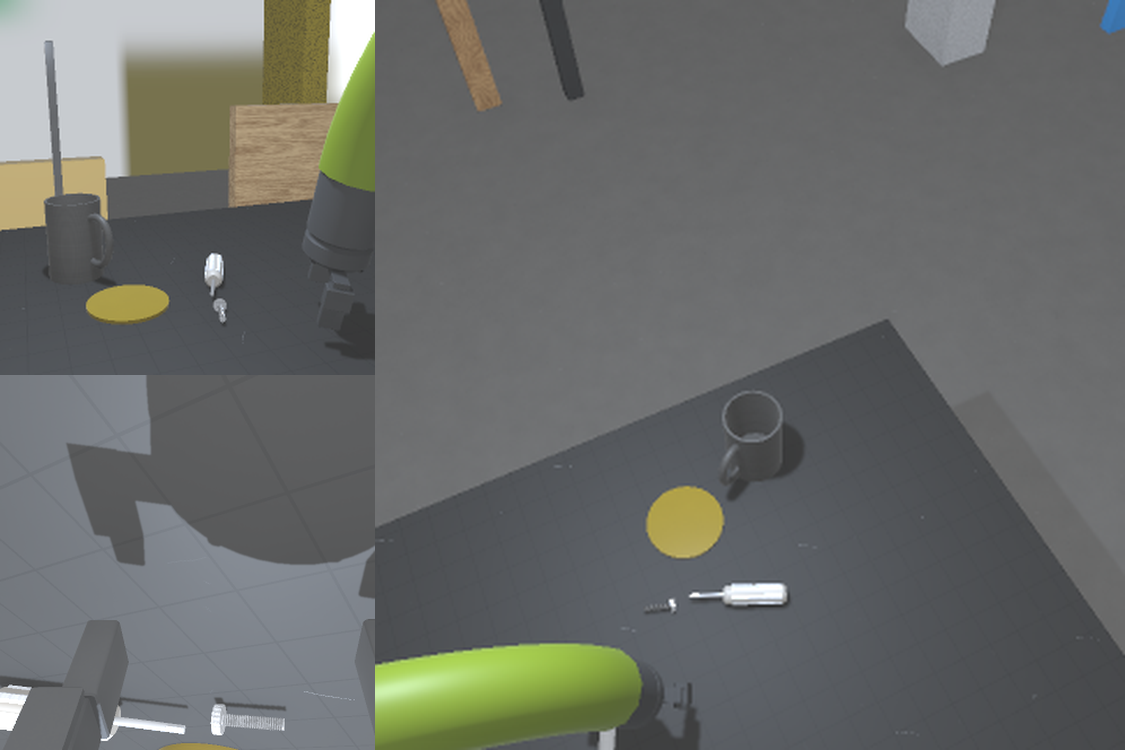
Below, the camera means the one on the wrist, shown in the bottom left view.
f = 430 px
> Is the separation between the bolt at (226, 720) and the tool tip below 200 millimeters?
yes
